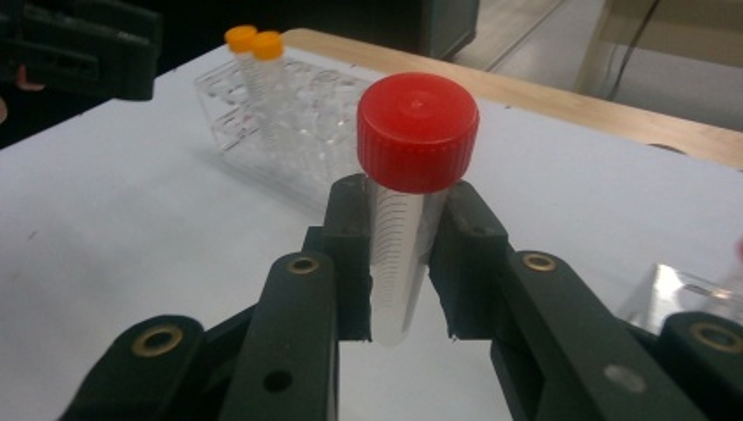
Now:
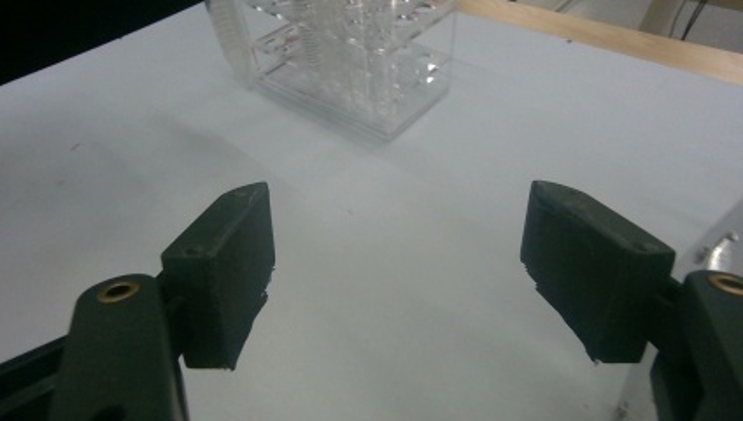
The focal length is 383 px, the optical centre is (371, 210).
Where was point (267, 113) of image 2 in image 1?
[228, 191]
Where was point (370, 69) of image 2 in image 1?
[322, 155]
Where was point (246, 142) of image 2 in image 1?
[207, 223]
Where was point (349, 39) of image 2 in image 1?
[301, 130]
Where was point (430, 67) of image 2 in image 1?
hidden
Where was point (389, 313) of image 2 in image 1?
[348, 397]
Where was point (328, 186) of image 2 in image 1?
hidden
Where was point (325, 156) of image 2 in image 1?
[284, 235]
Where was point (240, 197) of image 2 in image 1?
on the gripper
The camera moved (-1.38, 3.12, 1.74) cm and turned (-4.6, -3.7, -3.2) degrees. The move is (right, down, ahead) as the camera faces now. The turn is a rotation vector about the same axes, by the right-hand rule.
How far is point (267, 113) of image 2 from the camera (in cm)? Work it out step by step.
Match in image 1: (228, 191)
Lens distortion: small
With the camera's turn undone = (228, 191) rotated by (4.6, 3.7, 3.2) degrees = (257, 154)
Parallax in y = 154 - 113 = 41 px
Pixels from centre = 154 - 210 = -56 px
Depth = (focal length * move down - pixels from centre * move ahead) / parallax = (383 * 3.12 - (-56) * 1.74) / 41 = (1194.96 - (-97.44)) / 41 = 1292.4 / 41 = 31.5 cm
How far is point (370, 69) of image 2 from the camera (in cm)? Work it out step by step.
Match in image 1: (322, 155)
Lens distortion: small
With the camera's turn undone = (322, 155) rotated by (4.6, 3.7, 3.2) degrees = (350, 122)
Parallax in y = 122 - 69 = 53 px
Pixels from centre = 122 - 210 = -88 px
Depth = (focal length * move down - pixels from centre * move ahead) / parallax = (383 * 3.12 - (-88) * 1.74) / 53 = (1194.96 - (-153.12)) / 53 = 1348.08 / 53 = 25.4 cm
